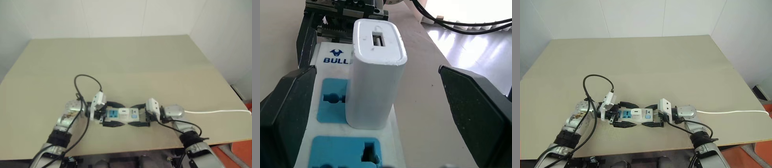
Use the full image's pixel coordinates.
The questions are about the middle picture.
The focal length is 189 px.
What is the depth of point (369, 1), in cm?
17.6
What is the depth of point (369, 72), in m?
0.085
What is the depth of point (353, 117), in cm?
10.6
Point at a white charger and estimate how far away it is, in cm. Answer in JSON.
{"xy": [374, 72], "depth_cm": 8.5}
